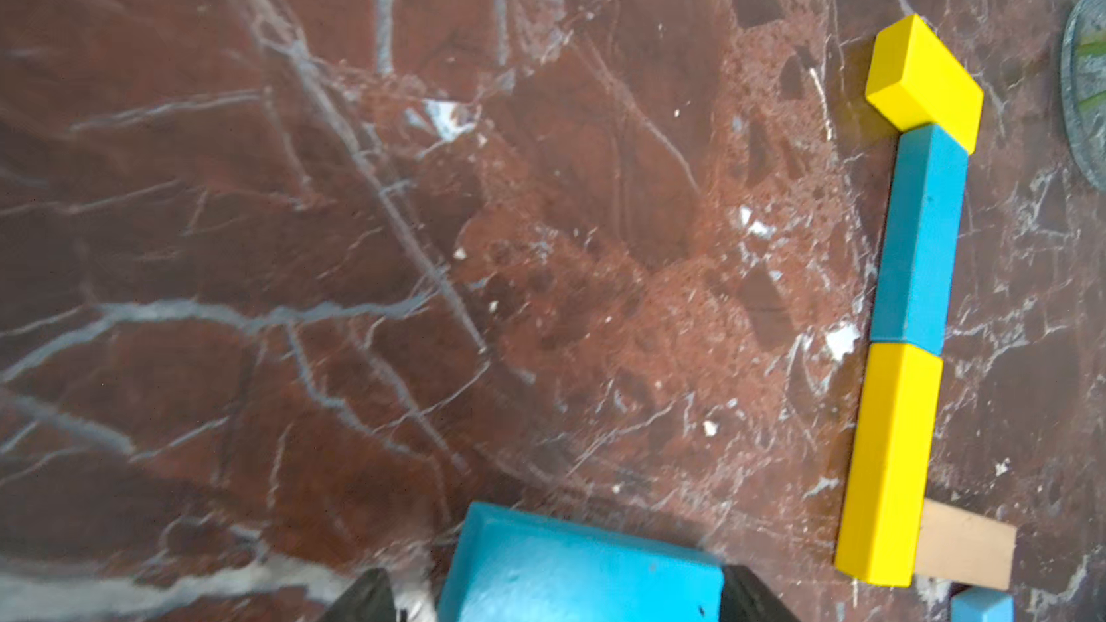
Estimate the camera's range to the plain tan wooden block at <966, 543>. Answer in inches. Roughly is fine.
8in

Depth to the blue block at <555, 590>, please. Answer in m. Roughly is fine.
0.11m

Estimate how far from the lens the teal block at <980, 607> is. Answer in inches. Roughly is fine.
9in

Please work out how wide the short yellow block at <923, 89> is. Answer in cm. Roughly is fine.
4cm

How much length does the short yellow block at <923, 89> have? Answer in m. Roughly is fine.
0.07m

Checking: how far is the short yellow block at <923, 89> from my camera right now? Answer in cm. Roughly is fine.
19cm

